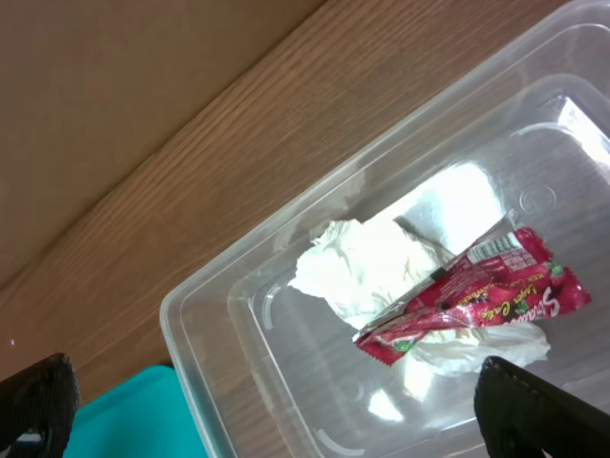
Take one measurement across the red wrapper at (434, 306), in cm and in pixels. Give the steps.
True size ≈ 12.4 cm
Endpoints: (362, 330), (559, 265)
Size in pixels = √((559 - 362)² + (330 - 265)²) = 207 px
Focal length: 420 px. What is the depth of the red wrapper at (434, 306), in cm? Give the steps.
Depth = focal length · true size / size in pixels = 420 · 12.4 / 207 = 25.2 cm
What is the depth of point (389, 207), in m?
0.325
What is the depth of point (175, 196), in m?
0.441
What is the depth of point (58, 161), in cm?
40.5
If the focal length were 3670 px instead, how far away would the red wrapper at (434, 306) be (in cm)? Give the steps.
Depth = focal length · true size / size in pixels = 3670 · 12.4 / 207 = 219.8 cm
